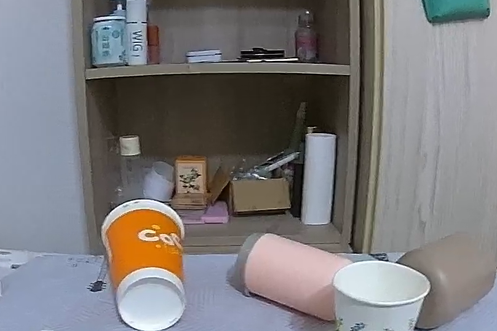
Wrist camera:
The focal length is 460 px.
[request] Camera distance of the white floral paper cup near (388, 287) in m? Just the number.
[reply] 0.332
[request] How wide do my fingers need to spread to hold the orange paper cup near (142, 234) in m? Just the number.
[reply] 0.067
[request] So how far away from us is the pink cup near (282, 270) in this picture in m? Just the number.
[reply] 0.409
